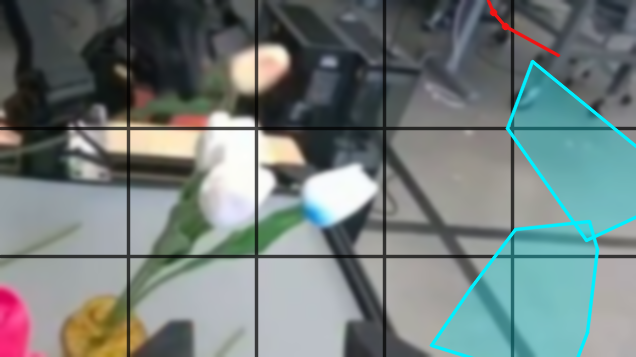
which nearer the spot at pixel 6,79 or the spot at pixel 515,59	the spot at pixel 6,79
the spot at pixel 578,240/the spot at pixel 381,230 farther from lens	the spot at pixel 578,240
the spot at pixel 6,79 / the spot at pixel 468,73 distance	2.73 metres
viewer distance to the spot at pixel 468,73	4.14 metres
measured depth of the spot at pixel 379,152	2.72 metres
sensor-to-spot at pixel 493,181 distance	3.07 metres
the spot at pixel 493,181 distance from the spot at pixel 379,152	0.66 metres
